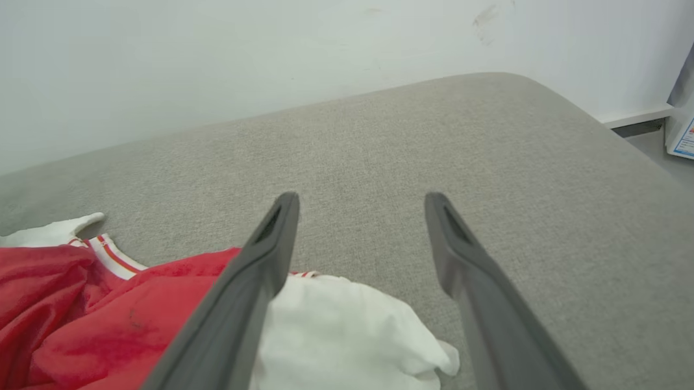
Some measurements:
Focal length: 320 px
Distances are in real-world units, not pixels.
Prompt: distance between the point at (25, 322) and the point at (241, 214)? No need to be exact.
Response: Approximately 150 millimeters

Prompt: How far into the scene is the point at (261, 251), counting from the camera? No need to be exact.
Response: Approximately 82 millimeters

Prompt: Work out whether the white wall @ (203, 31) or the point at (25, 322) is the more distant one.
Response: The white wall @ (203, 31)

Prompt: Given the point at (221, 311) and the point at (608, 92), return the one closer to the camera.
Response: The point at (221, 311)

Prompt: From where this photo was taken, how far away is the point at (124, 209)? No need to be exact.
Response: Approximately 317 millimeters

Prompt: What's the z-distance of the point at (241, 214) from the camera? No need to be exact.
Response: Approximately 280 millimeters

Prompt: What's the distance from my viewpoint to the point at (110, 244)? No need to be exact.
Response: Approximately 276 millimeters

